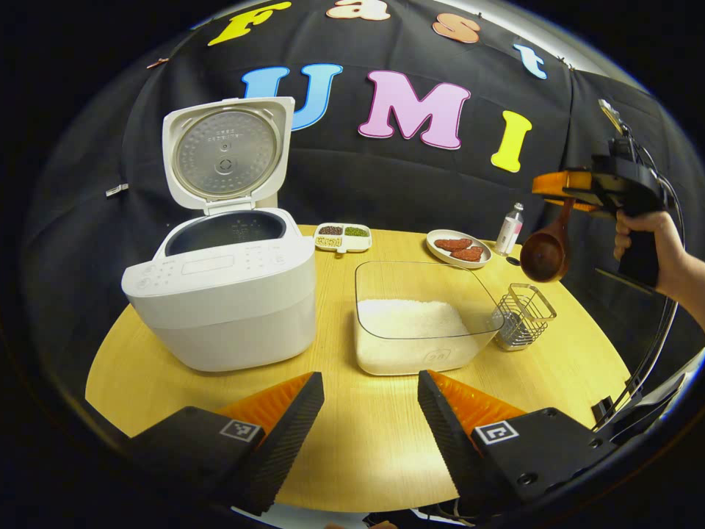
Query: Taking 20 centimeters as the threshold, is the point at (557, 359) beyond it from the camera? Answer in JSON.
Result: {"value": true}
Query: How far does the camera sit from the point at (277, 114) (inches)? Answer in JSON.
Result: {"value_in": 12.5}
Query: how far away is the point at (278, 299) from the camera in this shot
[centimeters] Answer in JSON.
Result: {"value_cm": 21.9}
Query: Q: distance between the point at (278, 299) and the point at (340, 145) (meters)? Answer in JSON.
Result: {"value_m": 0.623}
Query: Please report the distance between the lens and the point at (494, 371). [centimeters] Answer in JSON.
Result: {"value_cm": 28.0}
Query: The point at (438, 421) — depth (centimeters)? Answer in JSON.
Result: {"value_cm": 8.7}
